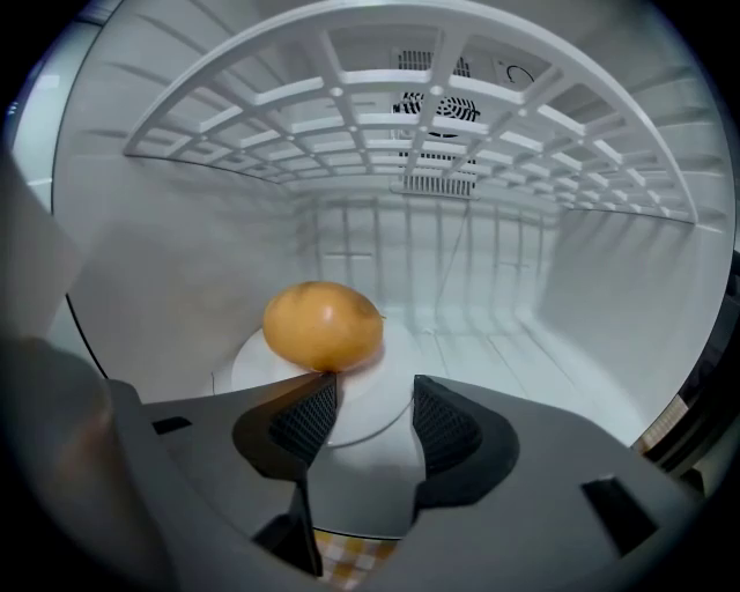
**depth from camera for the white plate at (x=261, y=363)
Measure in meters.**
0.121m.

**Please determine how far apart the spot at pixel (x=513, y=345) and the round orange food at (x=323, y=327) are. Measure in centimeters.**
20.0cm.

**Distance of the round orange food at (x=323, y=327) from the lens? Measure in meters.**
0.097m.

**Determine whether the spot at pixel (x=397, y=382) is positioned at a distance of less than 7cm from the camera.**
No.

